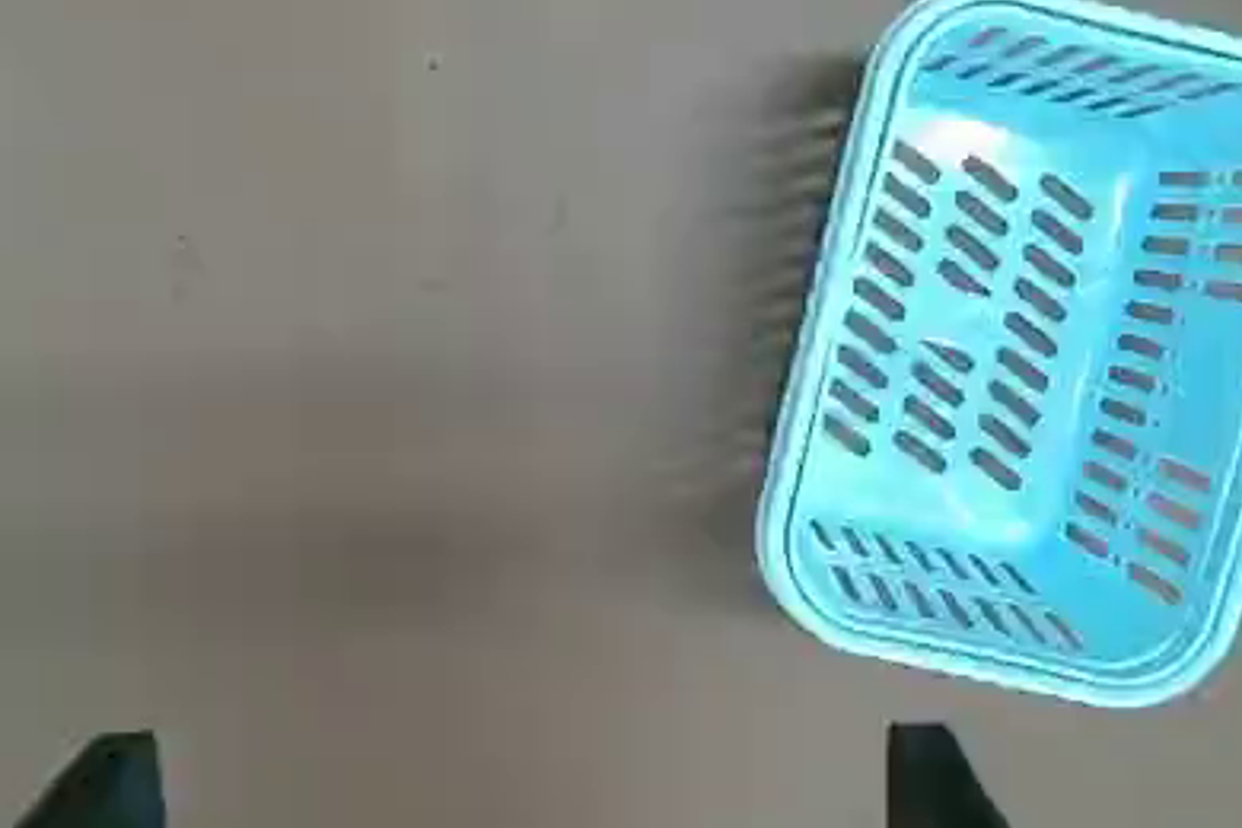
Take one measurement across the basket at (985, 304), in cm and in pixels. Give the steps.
Real span: about 27.3 cm
Opposite edges: (968, 677), (1143, 15)
Apparent span = sqrt((1143 - 968)^2 + (677 - 15)^2) = 685 px
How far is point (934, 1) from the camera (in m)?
0.475
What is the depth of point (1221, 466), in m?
0.514
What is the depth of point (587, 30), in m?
0.618
